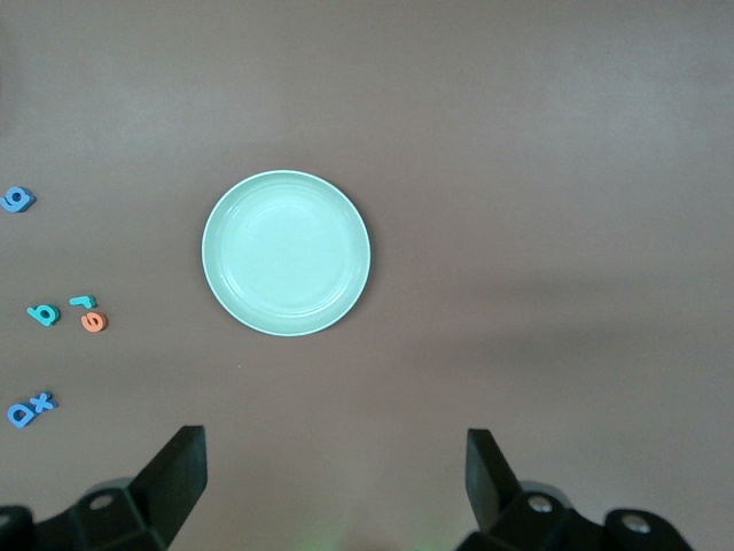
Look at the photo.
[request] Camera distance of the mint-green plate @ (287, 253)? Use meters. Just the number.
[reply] 0.543
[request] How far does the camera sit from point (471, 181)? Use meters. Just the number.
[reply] 0.536
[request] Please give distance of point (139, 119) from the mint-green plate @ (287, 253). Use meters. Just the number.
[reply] 0.231
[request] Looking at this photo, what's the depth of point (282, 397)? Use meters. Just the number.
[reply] 0.591
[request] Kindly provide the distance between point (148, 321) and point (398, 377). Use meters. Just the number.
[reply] 0.331
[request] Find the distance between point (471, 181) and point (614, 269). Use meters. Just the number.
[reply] 0.215
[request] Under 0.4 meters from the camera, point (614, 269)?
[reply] No
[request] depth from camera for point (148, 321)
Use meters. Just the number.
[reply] 0.567
